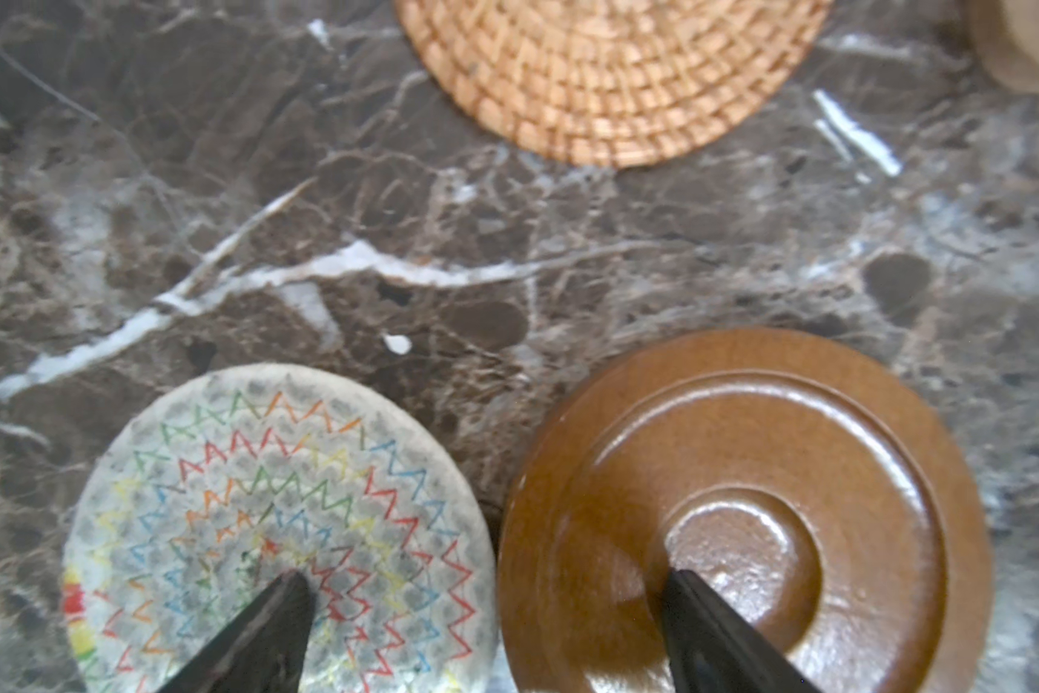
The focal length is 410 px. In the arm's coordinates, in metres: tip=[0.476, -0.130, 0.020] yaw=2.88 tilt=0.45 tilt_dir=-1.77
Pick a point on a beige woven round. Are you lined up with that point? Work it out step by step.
Beige woven round: pixel (607, 82)
Going straight down, the gripper lands at: (484, 599)
Gap right in the image ≈ 0.028 m
Gap up in the image ≈ 0.110 m
Image right, in the arm's axes = (cos(yaw), sin(yaw)) = (cos(2.88), sin(2.88)) = (-0.966, 0.259)
Image up, in the arm's axes = (-sin(yaw), cos(yaw)) = (-0.259, -0.966)
Move = gap right × image right + gap up × image up = 0.028 × (-0.966, 0.259) + 0.110 × (-0.259, -0.966) = (-0.056, -0.099) m
New position = tip + move = (0.476, -0.130) + (-0.056, -0.099) = (0.420, -0.229) m
Distance to move = √((-0.056)² + (-0.099)²) = 0.114 m
Lined up (within 0.02 m)? 0.114 ≥ 0.02, so no
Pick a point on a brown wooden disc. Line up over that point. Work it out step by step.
Brown wooden disc: pixel (744, 455)
Going straight down, the gripper lands at: (484, 599)
Gap right in the image ≈ 0.057 m
Gap up in the image ≈ 0.032 m
Image right, in the arm's axes = (cos(yaw), sin(yaw)) = (cos(2.88), sin(2.88)) = (-0.966, 0.259)
Image up, in the arm's axes = (-sin(yaw), cos(yaw)) = (-0.259, -0.966)
Move = gap right × image right + gap up × image up = 0.057 × (-0.966, 0.259) + 0.032 × (-0.259, -0.966) = (-0.063, -0.016) m
New position = tip + move = (0.476, -0.130) + (-0.063, -0.016) = (0.413, -0.146) m
Distance to move = √((-0.063)² + (-0.016)²) = 0.065 m
Lined up before the move (within 0.02 m)? 0.065 ≥ 0.02, so no
